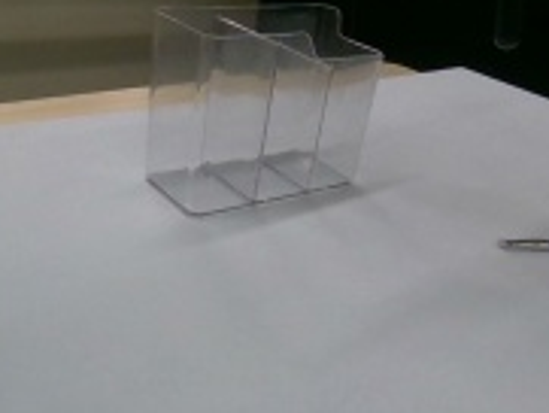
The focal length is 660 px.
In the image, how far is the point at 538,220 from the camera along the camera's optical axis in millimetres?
428

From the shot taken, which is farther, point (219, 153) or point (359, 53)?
point (359, 53)

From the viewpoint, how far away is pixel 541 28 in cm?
114.9

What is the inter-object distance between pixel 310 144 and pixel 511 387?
17.8 centimetres

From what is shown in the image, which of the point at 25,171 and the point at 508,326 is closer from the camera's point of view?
the point at 508,326

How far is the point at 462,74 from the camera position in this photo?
72.6 centimetres

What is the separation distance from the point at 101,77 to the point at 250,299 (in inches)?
57.89

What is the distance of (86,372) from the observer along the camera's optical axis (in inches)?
9.57

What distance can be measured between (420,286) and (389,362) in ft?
0.222

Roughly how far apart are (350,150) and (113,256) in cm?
17.0

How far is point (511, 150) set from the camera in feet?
1.755

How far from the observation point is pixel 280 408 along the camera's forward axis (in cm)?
24.3

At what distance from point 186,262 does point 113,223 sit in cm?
5.1

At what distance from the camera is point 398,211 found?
1.347ft

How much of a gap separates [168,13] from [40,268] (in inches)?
6.09

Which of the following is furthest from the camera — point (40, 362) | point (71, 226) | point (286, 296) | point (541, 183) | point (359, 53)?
point (541, 183)

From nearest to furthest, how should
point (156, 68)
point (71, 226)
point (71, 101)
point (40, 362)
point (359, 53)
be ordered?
point (40, 362) < point (71, 226) < point (156, 68) < point (359, 53) < point (71, 101)

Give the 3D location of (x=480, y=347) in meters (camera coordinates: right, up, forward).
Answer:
(0.091, -0.063, 0.297)

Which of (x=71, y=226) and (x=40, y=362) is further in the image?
(x=71, y=226)

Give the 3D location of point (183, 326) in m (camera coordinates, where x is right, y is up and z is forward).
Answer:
(-0.039, -0.051, 0.278)

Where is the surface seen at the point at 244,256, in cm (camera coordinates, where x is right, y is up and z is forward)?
(-1.6, -2.6, 33.6)

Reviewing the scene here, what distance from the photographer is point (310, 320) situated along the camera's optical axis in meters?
0.295

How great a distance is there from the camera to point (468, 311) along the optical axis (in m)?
0.322
